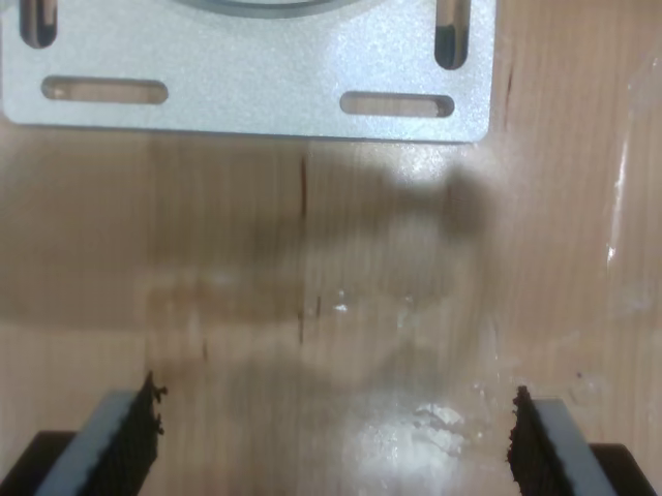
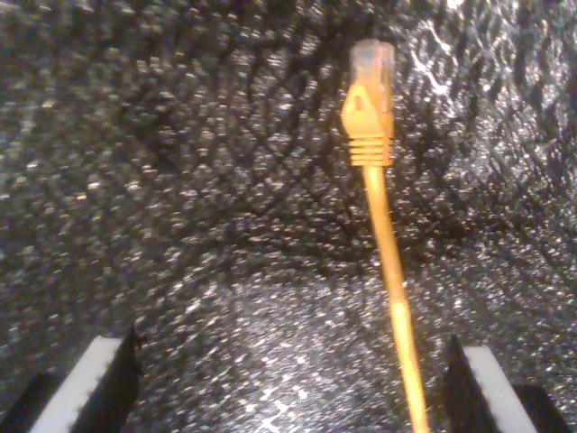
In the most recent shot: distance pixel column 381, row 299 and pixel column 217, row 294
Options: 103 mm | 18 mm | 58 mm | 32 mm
58 mm
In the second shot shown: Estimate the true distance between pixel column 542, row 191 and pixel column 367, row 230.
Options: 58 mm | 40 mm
58 mm
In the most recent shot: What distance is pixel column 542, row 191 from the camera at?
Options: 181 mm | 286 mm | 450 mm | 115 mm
181 mm
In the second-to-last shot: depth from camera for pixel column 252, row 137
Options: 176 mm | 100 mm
176 mm
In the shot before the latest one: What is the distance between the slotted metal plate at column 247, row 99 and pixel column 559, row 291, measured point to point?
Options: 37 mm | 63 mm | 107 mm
107 mm
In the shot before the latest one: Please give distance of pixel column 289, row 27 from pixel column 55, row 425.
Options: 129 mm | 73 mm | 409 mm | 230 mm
129 mm
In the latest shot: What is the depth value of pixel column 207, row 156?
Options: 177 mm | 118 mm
177 mm
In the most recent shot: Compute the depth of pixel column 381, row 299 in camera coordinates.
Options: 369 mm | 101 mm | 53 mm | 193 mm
193 mm
